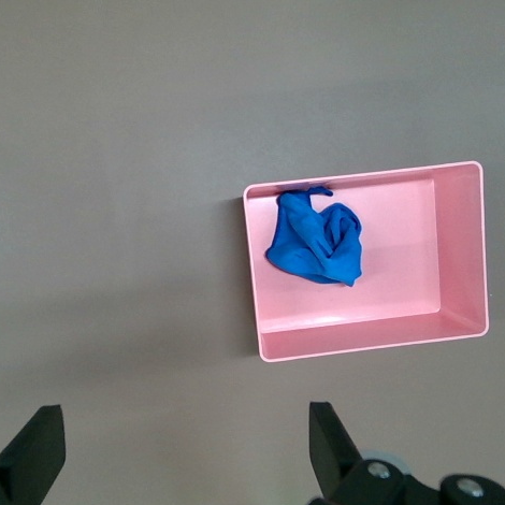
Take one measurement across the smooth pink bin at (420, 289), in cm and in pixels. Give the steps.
Physical span ≈ 32.9 cm
Edges: (252, 274), (484, 249)
Span in pixels = √((484 - 252)² + (274 - 249)²) = 233 px
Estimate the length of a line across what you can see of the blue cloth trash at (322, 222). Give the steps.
Physical span ≈ 14.1 cm
Edges: (310, 279), (329, 190)
Span in pixels = √((329 - 310)² + (279 - 190)²) = 91 px
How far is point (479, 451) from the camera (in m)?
0.698
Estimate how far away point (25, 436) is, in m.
0.126
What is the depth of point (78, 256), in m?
0.645
